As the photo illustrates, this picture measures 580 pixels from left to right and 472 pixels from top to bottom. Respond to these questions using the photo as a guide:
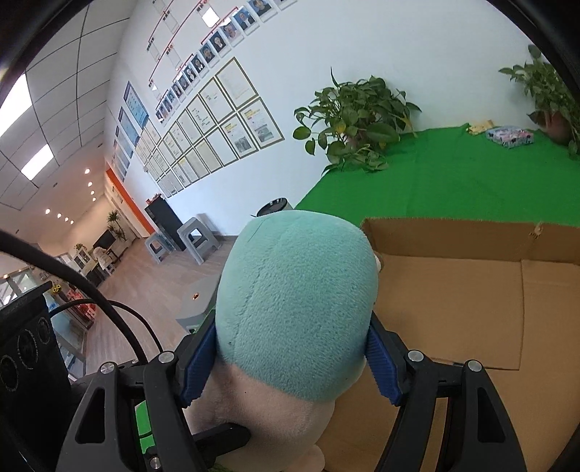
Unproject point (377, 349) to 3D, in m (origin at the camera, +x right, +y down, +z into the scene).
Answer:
(0.037, 0.041, 0.082)

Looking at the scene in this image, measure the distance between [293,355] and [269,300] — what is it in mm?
24

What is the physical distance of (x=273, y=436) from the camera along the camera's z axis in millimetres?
82

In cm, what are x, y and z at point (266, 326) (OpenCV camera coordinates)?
(-0.9, 2.9, 8.3)

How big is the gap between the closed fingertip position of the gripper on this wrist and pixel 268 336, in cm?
4.7

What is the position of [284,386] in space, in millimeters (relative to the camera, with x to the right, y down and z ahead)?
(-2, 58, 84)

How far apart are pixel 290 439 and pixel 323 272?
0.283 feet

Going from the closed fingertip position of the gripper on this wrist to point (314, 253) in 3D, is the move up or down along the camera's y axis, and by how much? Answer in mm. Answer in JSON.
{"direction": "up", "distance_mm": 36}

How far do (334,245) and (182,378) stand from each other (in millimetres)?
79

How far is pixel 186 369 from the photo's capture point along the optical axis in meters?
0.065

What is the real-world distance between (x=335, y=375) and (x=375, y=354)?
20mm

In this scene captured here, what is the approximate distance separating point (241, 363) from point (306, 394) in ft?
0.104

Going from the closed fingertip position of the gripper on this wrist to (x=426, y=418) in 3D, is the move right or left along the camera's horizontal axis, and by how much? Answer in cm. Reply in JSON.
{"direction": "right", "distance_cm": 3.7}

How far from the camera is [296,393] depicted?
0.084m

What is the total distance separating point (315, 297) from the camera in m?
0.086

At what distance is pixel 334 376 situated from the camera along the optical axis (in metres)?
0.086

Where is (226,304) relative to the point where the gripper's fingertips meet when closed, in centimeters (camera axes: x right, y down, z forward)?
(-2.8, -1.4, -3.9)

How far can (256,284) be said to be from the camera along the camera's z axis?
87 mm

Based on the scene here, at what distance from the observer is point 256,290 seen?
8.6 cm

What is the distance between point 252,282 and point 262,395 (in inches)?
2.08

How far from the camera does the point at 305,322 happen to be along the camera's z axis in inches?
3.28

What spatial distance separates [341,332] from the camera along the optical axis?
0.085m
